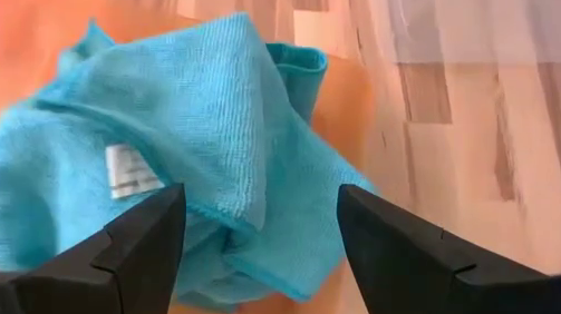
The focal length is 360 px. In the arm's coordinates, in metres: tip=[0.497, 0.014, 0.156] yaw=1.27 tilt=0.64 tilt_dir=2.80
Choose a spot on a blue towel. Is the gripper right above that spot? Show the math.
Blue towel: pixel (175, 126)
Going straight down, the gripper lands at: (255, 214)
Error right in the image ≈ -0.035 m
Error up in the image ≈ 0.038 m
Image right, in the arm's axes = (cos(yaw), sin(yaw)) = (cos(1.27), sin(1.27)) = (0.296, 0.955)
Image up, in the arm's axes = (-sin(yaw), cos(yaw)) = (-0.955, 0.296)
Move = error right × image right + error up × image up = -0.035 × (0.296, 0.955) + 0.038 × (-0.955, 0.296) = (-0.047, -0.022) m
New position = tip + move = (0.497, 0.014) + (-0.047, -0.022) = (0.450, -0.008) m
Length of the move = √((-0.047)² + (-0.022)²) = 0.052 m
Lined up (within 0.02 m)? 0.052 ≥ 0.02, so no
